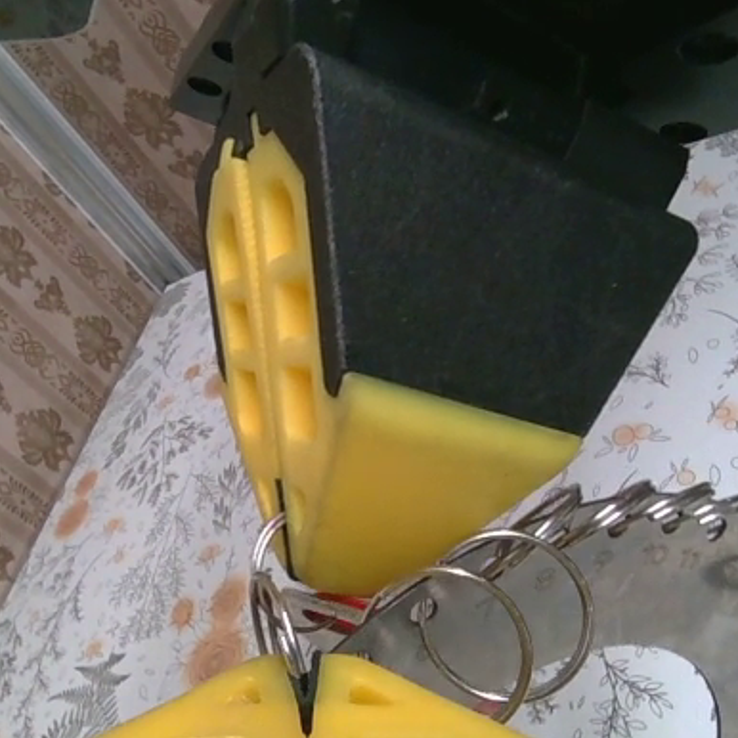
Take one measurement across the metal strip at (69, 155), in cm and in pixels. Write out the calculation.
Actual span ≈ 5.7 cm
Endpoints: (48, 175), (85, 142)
Apparent span = √((85 - 48)² + (175 - 142)²) = 50 px
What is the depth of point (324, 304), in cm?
8.5
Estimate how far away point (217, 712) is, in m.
0.08
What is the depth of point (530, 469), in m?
0.09
